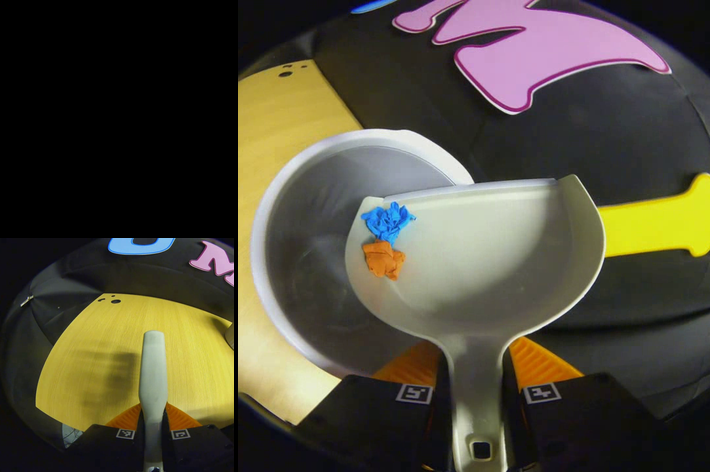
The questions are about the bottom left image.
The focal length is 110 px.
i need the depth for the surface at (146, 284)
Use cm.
46.1
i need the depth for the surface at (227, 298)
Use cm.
24.7
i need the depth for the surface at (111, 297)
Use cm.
59.3
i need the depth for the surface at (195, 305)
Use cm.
44.2
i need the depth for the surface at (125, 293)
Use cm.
59.3
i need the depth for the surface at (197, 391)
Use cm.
20.9
